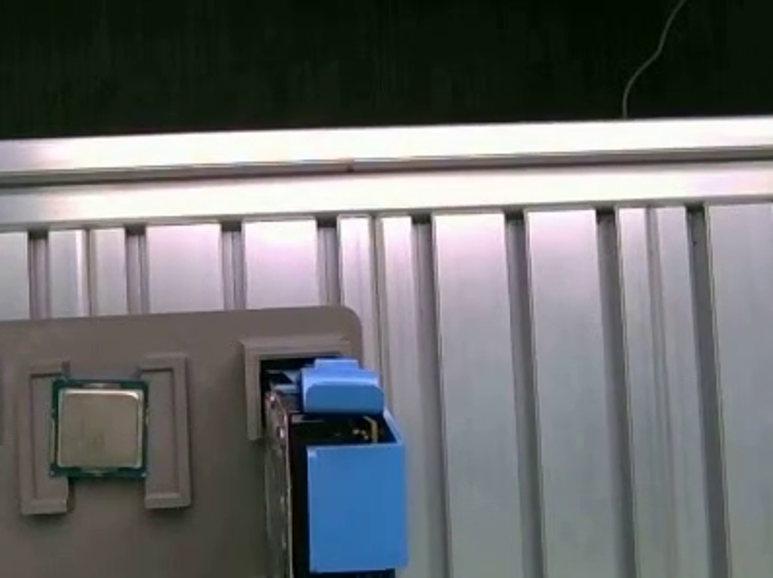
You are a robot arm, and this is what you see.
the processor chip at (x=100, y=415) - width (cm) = 3
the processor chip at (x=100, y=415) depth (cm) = 29
